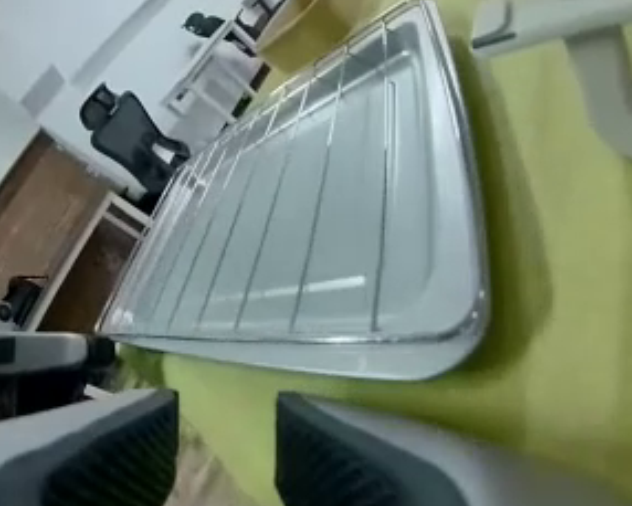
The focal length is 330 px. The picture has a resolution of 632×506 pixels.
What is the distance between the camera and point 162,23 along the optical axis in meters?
2.562

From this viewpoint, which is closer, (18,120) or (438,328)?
(438,328)

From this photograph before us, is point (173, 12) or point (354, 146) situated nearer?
point (354, 146)

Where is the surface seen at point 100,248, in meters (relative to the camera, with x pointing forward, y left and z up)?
(2.118, 1.573, 0.019)

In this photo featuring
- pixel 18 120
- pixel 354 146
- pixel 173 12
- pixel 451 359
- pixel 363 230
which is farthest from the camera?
pixel 173 12

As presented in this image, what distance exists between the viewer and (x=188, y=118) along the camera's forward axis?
2747mm

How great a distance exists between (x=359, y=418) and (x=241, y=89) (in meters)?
3.624

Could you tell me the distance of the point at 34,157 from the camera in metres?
1.940

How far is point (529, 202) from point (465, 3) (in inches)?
6.74

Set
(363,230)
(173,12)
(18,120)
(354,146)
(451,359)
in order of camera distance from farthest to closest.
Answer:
(173,12) → (18,120) → (354,146) → (363,230) → (451,359)

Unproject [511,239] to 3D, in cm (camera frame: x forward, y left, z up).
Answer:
(10.8, -6.5, 0.4)

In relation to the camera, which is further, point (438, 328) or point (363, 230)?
point (363, 230)

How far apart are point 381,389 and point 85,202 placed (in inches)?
114.74

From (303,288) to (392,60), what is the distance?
16.1 cm

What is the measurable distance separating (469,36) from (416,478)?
21.4 cm

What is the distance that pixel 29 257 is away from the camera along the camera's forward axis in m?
1.981

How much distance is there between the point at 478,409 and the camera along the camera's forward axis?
9.0 centimetres

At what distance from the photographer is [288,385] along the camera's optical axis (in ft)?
0.465

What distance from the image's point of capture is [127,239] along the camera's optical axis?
2.265 m

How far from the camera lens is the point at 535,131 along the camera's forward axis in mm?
118

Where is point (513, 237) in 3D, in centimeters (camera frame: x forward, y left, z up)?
(10.8, -6.6, 0.4)

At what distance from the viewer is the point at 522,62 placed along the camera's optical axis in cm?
13.7

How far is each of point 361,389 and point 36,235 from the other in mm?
2880
